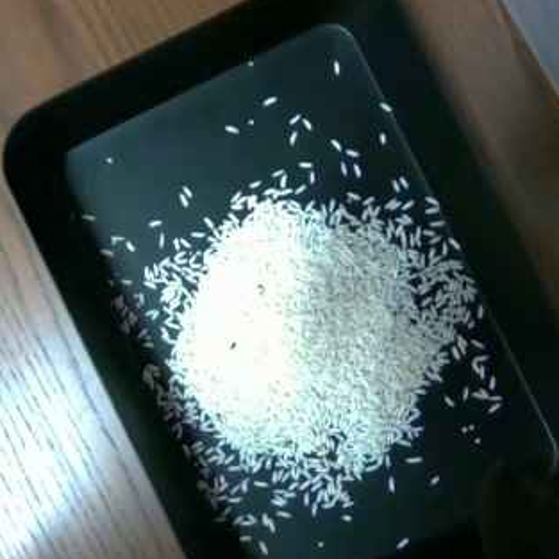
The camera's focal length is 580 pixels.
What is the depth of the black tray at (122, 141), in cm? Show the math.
Actual size ≈ 19.7 cm
Edge pixels: (122, 418), (511, 225)
Size in pixels = √((511 - 122)² + (418 - 225)²) = 434 px
Depth = focal length × actual size / size in pixels = 580 × 19.7 / 434 = 26.3 cm
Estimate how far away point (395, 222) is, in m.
0.279
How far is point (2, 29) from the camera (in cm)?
29.3
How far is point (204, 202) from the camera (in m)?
0.284
